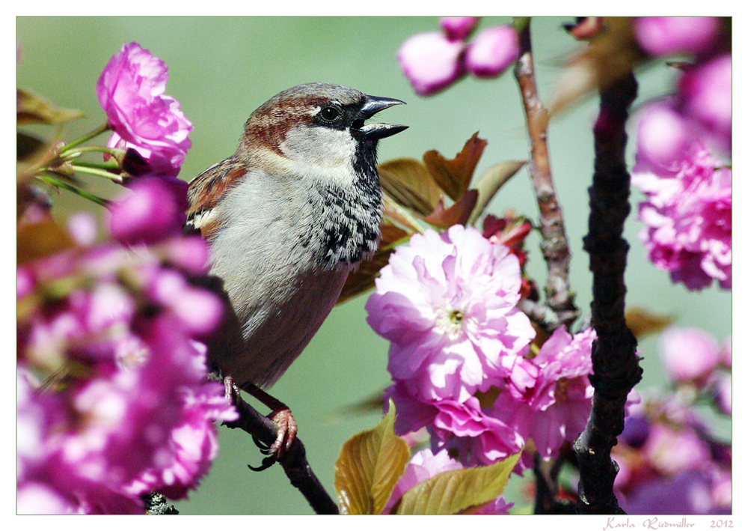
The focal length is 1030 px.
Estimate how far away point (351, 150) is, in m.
0.29
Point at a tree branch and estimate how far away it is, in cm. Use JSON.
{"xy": [607, 303], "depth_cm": 19.9}
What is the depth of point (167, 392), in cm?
20.2
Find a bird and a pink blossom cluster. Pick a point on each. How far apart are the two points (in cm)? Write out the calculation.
Bird: at (289, 226), depth ≈ 26.3 cm
Pink blossom cluster: at (117, 365), depth ≈ 19.4 cm
Difference in the image plane ≈ 3.9 cm
Depth difference = 26.3 - 19.4 = 6.9 cm
Total distance = √(difference in the image plane² + depth difference²) = √(3.9² + 6.9²) = 7.9 cm
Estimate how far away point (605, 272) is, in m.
0.20
